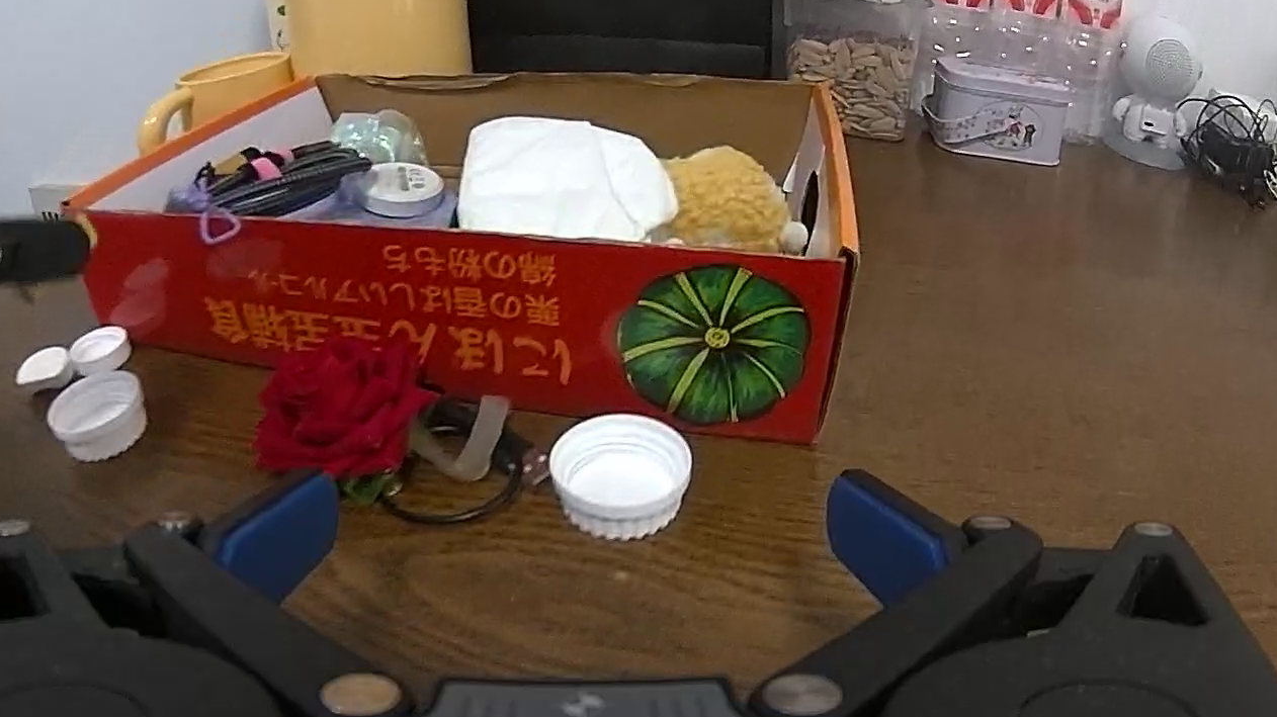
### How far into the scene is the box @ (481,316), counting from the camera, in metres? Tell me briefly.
The box @ (481,316) lies at roughly 0.246m from the camera.

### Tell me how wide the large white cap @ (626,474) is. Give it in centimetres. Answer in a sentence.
A grasp on the large white cap @ (626,474) requires a jaw opening of about 4.1cm.

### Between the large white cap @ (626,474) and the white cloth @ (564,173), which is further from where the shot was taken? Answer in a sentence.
From the camera's viewpoint, the farther of the white cloth @ (564,173) and the large white cap @ (626,474) is the white cloth.

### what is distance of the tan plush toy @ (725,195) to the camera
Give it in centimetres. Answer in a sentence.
The estimated depth of the tan plush toy @ (725,195) from the camera is 30.8cm.

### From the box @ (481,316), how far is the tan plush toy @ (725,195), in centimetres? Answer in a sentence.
The direct distance between the box @ (481,316) and the tan plush toy @ (725,195) works out to 12.1cm.

